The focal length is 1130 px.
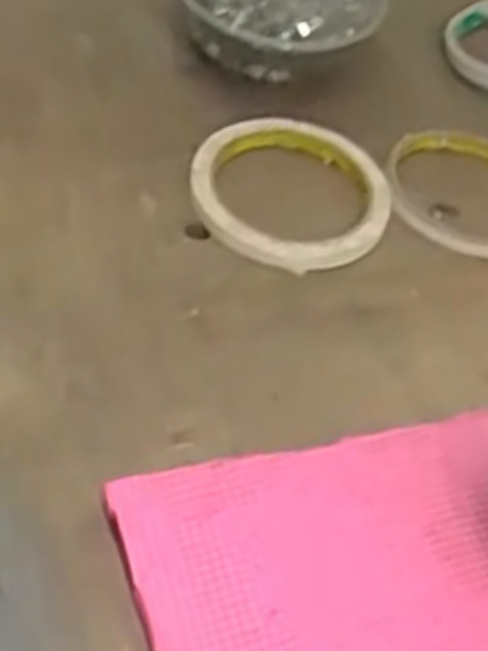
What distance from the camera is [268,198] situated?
0.544m

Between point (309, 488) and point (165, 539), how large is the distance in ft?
0.198

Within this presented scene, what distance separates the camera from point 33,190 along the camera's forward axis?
53.4 cm

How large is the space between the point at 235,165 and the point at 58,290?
4.71 inches

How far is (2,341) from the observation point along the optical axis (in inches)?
18.64

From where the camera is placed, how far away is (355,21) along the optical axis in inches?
23.31

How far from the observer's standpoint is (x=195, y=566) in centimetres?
40.4

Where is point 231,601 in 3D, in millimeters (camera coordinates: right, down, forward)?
(-4, 98, 399)

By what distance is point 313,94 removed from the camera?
0.611 meters

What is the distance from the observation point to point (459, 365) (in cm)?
50.2

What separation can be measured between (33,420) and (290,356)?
0.114 meters

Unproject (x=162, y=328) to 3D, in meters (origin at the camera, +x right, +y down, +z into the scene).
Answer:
(-0.035, 0.002, 0.490)

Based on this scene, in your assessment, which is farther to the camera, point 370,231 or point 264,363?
point 370,231

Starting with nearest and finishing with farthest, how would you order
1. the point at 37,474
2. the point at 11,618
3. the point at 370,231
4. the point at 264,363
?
the point at 11,618 < the point at 37,474 < the point at 264,363 < the point at 370,231

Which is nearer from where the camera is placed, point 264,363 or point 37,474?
point 37,474

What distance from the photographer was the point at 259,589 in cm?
40.4

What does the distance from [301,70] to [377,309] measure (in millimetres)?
163

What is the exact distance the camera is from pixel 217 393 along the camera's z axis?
470 mm

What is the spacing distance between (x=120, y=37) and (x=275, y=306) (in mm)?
204

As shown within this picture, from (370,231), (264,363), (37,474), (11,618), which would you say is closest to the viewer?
(11,618)

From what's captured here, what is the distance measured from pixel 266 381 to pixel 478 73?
10.09 inches

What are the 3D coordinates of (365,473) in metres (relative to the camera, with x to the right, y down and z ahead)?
(0.047, 0.058, 0.444)

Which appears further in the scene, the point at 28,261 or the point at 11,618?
the point at 28,261
